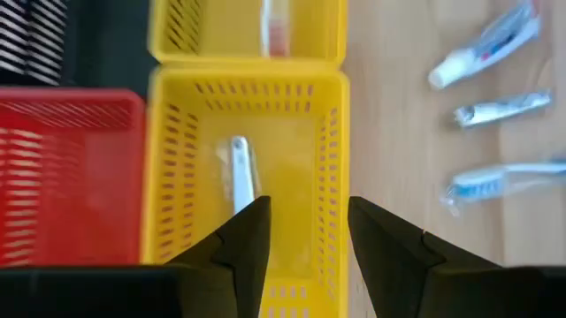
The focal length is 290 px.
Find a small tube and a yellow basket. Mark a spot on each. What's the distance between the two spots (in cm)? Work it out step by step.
Small tube: pixel (502, 109), depth ~ 21.1 cm
Yellow basket: pixel (332, 168), depth ~ 17.8 cm
Gap across the image ~ 14.0 cm
Depth gap = 21.1 - 17.8 = 3.3 cm
Total distance = sqrt(gap across the image**2 + depth gap**2) = sqrt(14.0**2 + 3.3**2) = 14.4 cm
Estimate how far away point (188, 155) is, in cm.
20.0
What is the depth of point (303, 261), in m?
0.210
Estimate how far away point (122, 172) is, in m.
0.216
